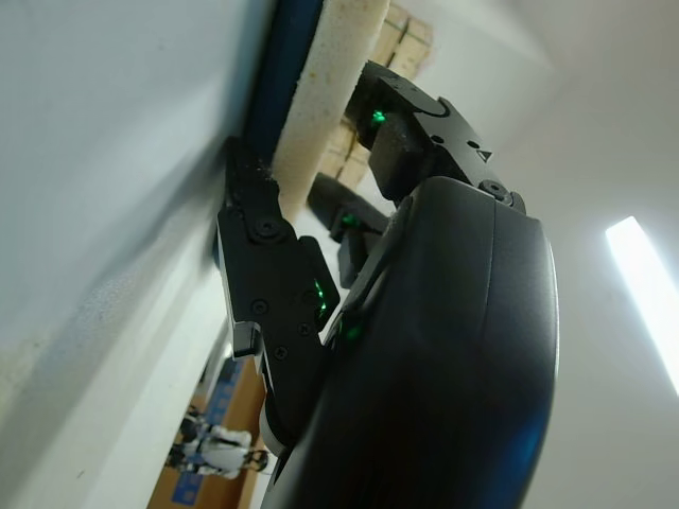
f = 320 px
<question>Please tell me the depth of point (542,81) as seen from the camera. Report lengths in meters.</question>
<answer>3.119 m</answer>
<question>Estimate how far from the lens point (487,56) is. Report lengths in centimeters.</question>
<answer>304.6 cm</answer>
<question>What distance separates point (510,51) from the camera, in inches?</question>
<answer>118.3 in</answer>
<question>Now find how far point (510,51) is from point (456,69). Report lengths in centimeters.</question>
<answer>49.6 cm</answer>
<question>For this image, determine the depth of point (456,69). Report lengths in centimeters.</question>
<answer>314.7 cm</answer>
